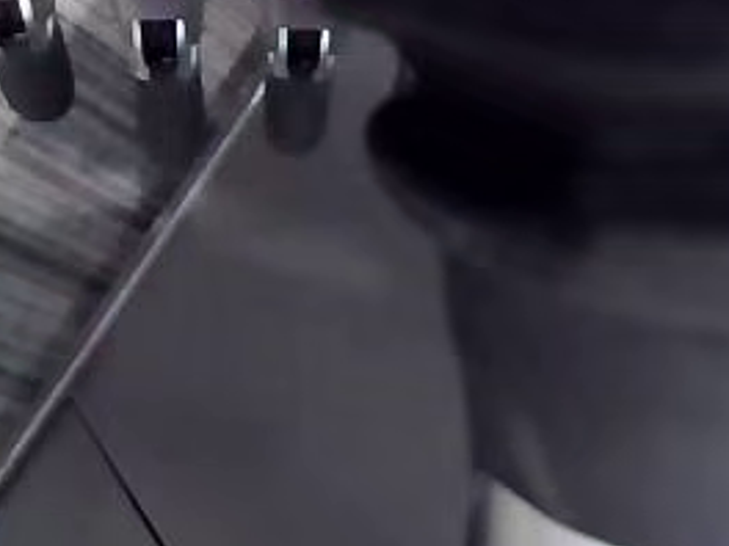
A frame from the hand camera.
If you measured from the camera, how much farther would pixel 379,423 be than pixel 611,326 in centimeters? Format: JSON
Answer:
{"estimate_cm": 28.7}
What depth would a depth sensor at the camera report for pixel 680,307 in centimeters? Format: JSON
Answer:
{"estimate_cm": 5.8}
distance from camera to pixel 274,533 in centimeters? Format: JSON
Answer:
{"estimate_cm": 35.9}
